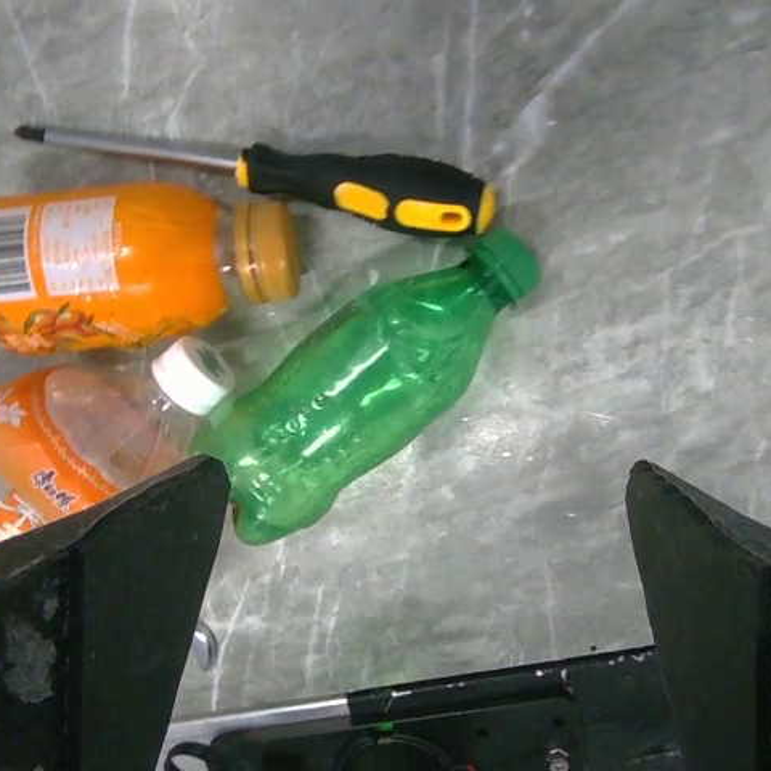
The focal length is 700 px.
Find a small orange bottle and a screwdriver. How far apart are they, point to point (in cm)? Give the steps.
Small orange bottle: pixel (101, 265), depth ≈ 24.8 cm
Screwdriver: pixel (413, 193), depth ≈ 26.8 cm
Offset across the image ≈ 11.5 cm
Depth offset = 26.8 - 24.8 = 2.0 cm
Total distance = sqrt(offset across the image^2 + depth offset^2) = sqrt(11.5^2 + 2.0^2) = 11.7 cm
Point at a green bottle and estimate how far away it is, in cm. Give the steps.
Position in the image: (376, 373)
Opposite edges: (327, 321), (417, 434)
Span in pixels = sqrt((417 - 327)^2 + (434 - 321)^2) = 144 px
Physical span ≈ 5.8 cm
Depth = focal length * physical span / span in pixels = 700 * 5.8 / 144 = 28.2 cm
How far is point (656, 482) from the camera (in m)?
0.128
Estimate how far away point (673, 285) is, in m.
0.304
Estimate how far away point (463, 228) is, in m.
0.274
